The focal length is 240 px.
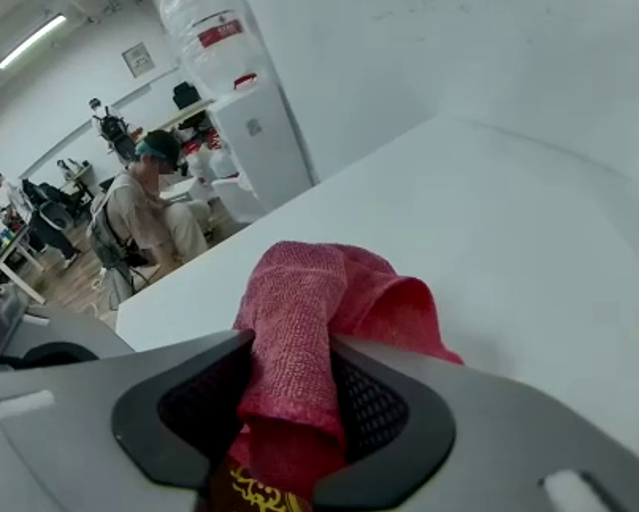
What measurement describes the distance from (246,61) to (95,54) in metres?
4.725

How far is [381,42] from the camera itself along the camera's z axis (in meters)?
0.337

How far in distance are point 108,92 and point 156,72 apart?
994 mm

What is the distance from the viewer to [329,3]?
34.5 cm

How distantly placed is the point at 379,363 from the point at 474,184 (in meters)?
0.252

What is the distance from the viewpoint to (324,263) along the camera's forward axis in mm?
121

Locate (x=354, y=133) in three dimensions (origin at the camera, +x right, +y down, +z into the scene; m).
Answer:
(0.105, -0.340, 0.616)

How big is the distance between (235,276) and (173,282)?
9.0 centimetres

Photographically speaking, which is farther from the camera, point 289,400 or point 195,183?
point 195,183

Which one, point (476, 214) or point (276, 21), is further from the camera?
point (276, 21)

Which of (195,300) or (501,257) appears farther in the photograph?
(195,300)

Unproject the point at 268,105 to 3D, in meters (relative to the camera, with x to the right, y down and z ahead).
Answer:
(-0.194, -0.597, 0.811)

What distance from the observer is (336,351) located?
0.293ft

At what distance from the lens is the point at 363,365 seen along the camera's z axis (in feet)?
0.262

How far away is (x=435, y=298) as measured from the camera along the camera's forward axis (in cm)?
18.1

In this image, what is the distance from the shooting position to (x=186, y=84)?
321.1 centimetres

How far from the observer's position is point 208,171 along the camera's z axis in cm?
177.9
